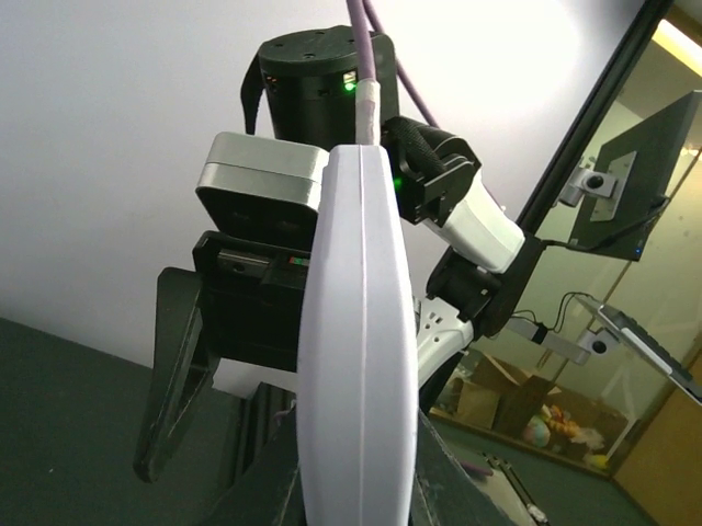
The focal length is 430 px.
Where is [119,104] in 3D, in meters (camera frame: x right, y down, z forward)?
(-0.337, -0.233, 0.617)

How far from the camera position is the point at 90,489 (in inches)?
17.18

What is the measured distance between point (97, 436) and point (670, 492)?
3.562 m

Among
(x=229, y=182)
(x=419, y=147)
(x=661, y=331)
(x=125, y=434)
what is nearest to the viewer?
(x=229, y=182)

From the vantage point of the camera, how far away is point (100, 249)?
2.182ft

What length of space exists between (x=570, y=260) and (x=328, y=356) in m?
3.006

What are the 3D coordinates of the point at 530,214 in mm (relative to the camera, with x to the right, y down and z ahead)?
(305, -89, 736)

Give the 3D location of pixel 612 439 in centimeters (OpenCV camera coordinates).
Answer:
(195.6, 130.9, 319.9)

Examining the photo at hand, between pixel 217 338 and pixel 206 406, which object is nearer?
pixel 217 338

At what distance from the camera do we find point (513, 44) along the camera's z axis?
2.182ft

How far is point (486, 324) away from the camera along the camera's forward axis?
0.483 metres

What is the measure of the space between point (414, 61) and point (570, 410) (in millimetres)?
3158

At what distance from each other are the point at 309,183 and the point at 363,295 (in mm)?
77

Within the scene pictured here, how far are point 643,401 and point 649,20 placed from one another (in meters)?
3.308

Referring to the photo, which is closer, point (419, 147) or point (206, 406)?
point (419, 147)

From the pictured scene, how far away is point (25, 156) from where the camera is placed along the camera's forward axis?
615 mm

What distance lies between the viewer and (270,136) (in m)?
0.652

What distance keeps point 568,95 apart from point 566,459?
323.9cm

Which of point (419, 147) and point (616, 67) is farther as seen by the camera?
point (616, 67)

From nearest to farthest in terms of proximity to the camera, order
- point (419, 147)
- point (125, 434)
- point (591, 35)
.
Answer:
point (419, 147)
point (125, 434)
point (591, 35)

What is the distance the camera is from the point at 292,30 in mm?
624

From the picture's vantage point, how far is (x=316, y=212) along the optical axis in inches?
5.46

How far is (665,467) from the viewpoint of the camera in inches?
114.26
